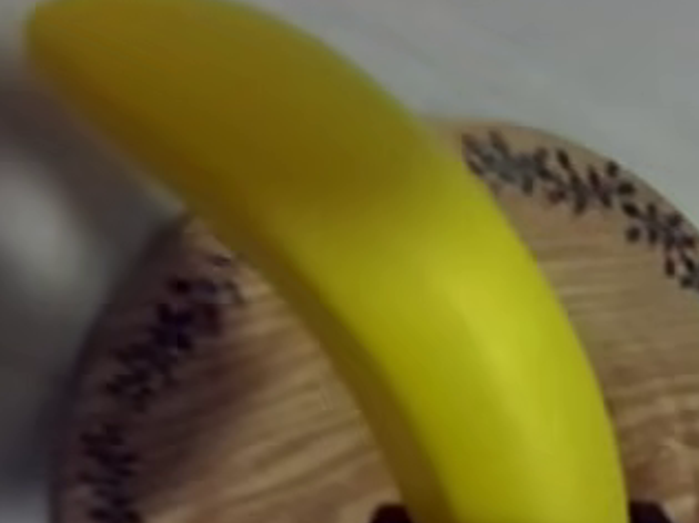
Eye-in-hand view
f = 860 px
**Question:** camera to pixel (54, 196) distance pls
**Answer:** 31.9 cm.

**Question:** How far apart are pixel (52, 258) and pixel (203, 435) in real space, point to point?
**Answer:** 8.9 cm.

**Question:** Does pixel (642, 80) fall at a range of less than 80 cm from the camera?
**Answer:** Yep.

